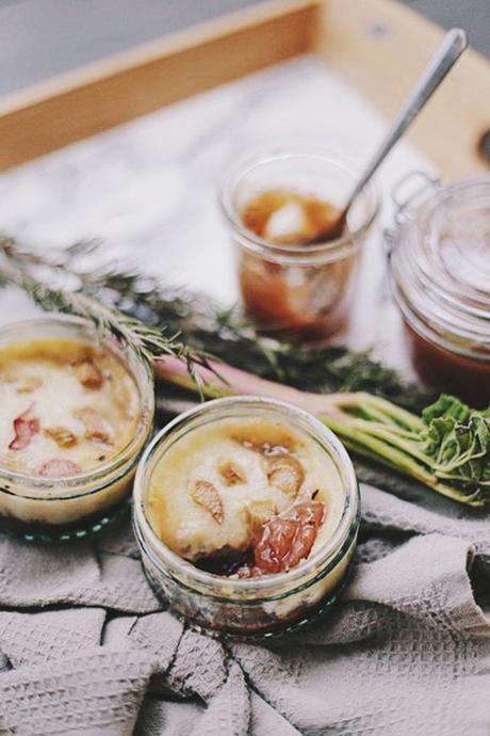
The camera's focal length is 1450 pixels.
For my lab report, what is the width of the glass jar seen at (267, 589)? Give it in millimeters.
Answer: 83
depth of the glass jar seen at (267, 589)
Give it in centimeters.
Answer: 53.0
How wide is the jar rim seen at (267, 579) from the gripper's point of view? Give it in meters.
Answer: 0.085
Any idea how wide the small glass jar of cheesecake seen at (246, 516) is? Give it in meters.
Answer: 0.086
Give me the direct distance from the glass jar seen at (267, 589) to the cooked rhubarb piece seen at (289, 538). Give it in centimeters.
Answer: 2.7
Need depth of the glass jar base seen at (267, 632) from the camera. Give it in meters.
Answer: 0.555
